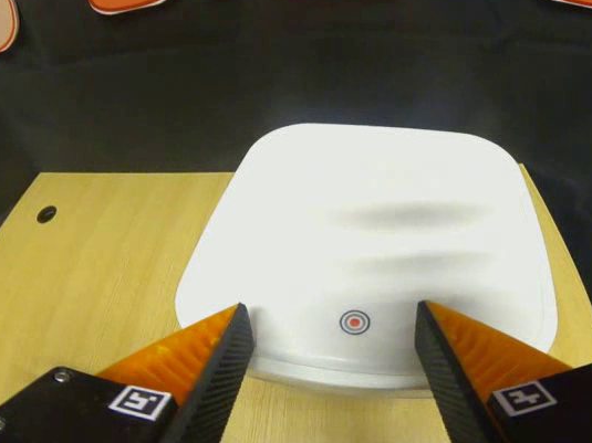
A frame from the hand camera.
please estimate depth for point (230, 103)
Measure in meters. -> 0.452 meters
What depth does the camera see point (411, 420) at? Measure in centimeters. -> 32.9 centimeters
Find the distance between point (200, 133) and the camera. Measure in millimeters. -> 524 millimeters
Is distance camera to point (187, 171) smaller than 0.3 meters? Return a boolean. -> false
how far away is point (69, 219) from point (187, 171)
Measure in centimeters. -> 27.2 centimeters
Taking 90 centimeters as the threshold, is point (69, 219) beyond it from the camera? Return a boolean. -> false
